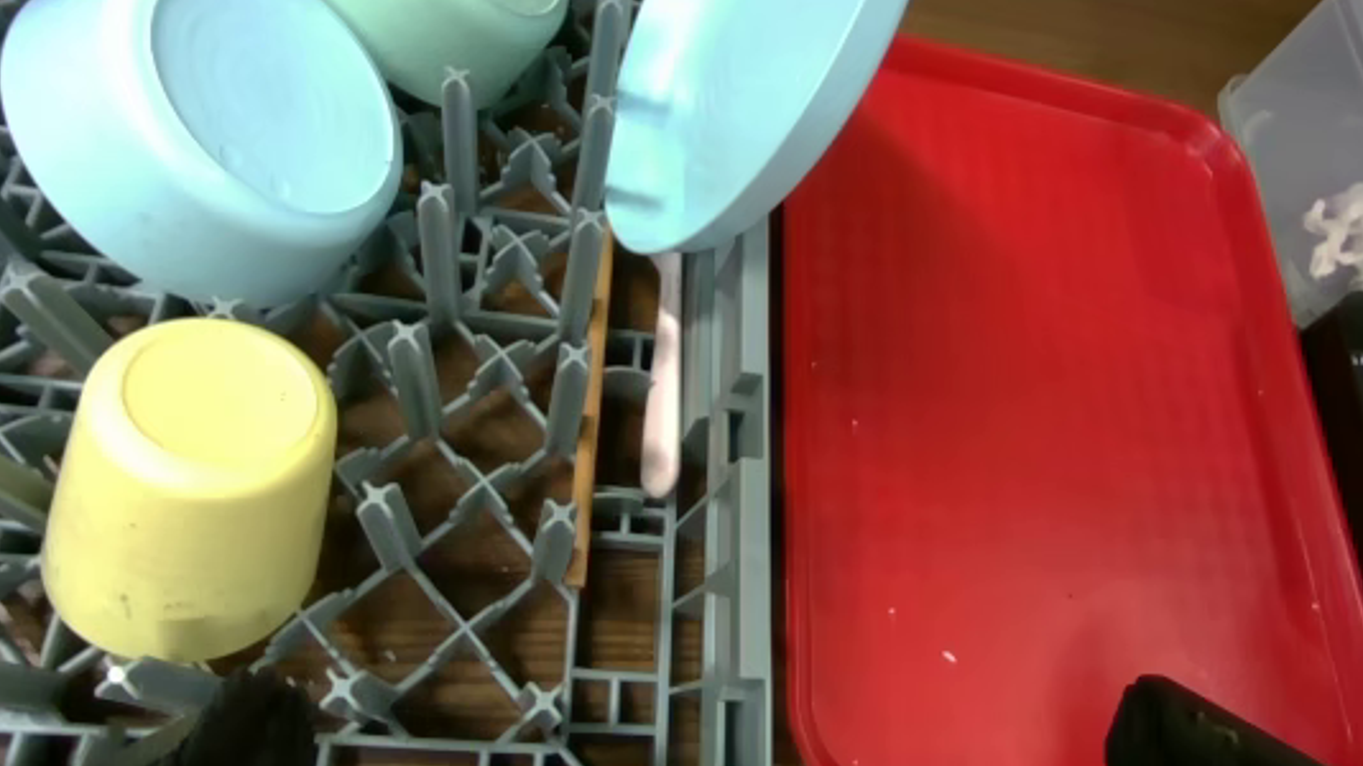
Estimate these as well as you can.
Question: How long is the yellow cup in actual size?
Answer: around 9.2 cm

